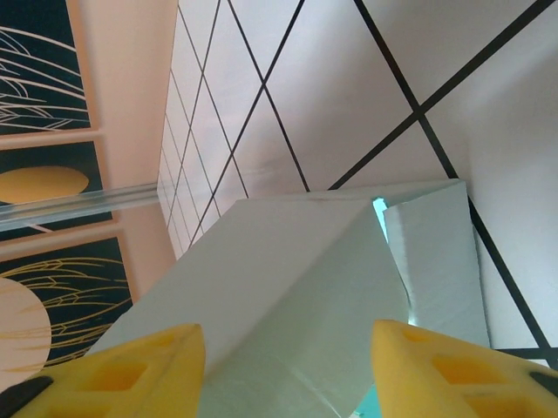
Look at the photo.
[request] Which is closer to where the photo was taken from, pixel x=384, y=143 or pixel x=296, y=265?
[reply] pixel x=296, y=265
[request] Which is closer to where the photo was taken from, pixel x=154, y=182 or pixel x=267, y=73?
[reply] pixel x=267, y=73
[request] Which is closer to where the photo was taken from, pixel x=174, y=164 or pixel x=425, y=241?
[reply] pixel x=425, y=241
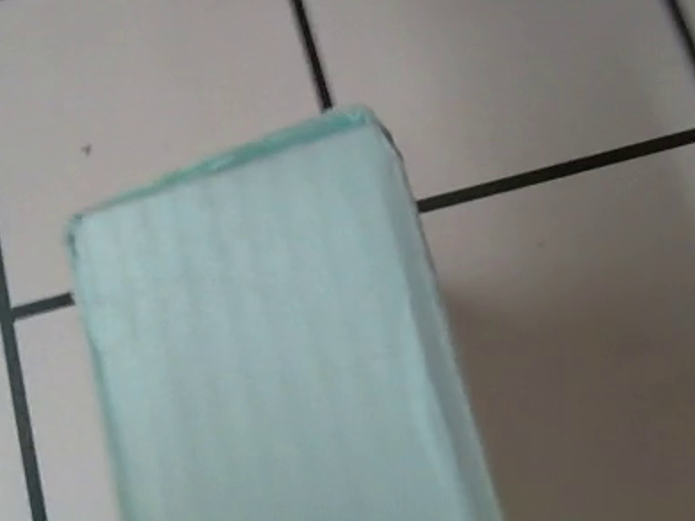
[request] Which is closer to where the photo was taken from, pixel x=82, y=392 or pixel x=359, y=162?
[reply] pixel x=359, y=162
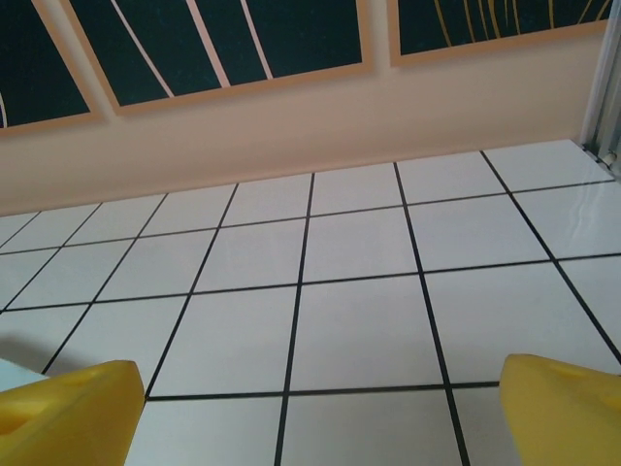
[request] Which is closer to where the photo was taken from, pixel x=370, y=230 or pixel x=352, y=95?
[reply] pixel x=370, y=230
